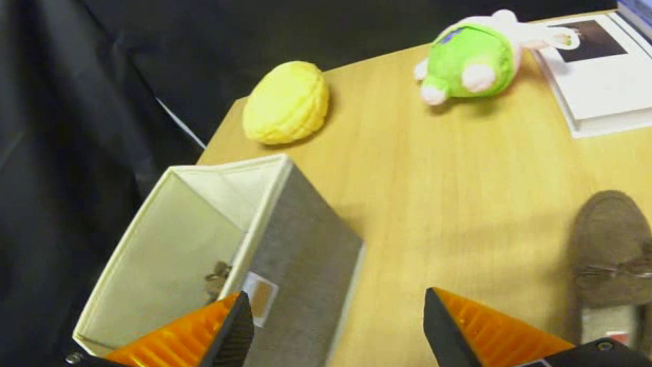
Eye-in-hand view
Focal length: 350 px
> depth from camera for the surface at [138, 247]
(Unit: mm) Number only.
333
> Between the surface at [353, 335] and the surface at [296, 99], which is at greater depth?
surface at [296, 99]
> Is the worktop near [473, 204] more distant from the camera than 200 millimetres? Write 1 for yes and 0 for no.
1
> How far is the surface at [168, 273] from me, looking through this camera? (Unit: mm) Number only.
357
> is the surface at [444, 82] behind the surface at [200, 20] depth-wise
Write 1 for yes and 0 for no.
0
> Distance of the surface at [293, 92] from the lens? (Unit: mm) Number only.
533
